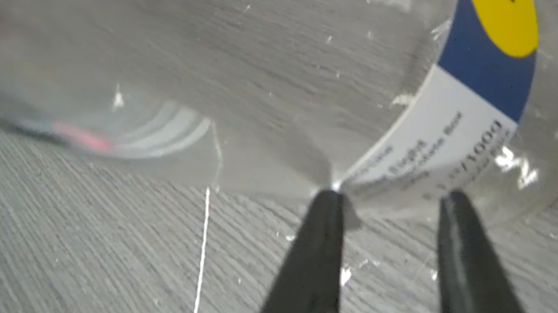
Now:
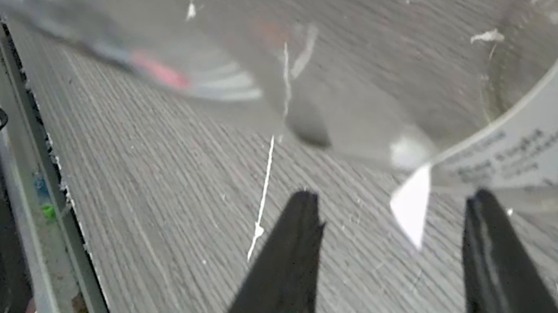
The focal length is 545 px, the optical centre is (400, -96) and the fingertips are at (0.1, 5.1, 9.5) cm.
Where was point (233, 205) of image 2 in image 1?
[167, 308]
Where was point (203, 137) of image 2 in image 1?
[133, 239]
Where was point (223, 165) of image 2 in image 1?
[155, 267]
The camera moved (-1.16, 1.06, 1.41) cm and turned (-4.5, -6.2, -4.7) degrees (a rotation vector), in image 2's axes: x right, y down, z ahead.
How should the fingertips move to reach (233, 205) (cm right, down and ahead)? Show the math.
In image 1: (167, 308)
Lens distortion: small, but non-square pixels can throw off triangulation
Depth by eye ~ 22.8 cm
Right of the camera ~ -6.9 cm
Down from the camera ~ 11.7 cm
Offset = (right, down, depth) - fingertips = (-6.9, 11.7, 22.8) - (0.1, 5.1, 9.5) = (-7.0, 6.6, 13.3) cm
Between the fingers? no
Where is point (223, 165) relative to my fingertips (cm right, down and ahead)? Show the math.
In image 1: (155, 267)
Lens distortion: small
With the camera's turn undone = (155, 267) rotated by (4.5, 6.2, 4.7) degrees = (208, 178)
Parallax in x = 208 - 223 = -15 px
Pixels from centre = 208 - 400 = -192 px
Depth = (focal length * move right - pixels from centre * move ahead) / parallax = (545 * (-1.16) - (-192) * 1.41) / (-15) = (-632.2 - (-270.72)) / (-15) = -361.48 / (-15) = 24.1 cm
Right of the camera ~ -7.8 cm
Down from the camera ~ 10.8 cm
Offset = (right, down, depth) - fingertips = (-7.8, 10.8, 24.1) - (0.1, 5.1, 9.5) = (-7.9, 5.7, 14.6) cm
Between the fingers? no
